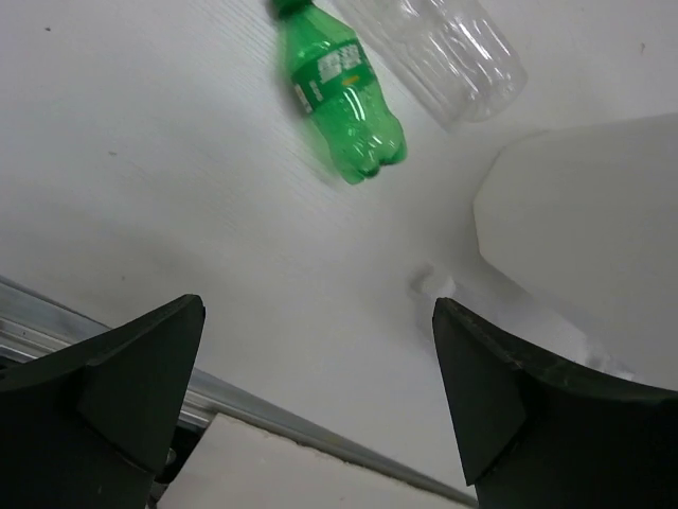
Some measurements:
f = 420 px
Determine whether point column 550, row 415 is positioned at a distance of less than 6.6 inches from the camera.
Yes.
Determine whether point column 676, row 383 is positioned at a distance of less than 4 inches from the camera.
No.
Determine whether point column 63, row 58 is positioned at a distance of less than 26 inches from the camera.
Yes.
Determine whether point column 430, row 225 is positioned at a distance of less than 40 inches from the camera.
Yes.
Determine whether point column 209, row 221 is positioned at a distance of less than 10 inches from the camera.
No.
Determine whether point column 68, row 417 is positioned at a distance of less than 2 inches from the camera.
No.
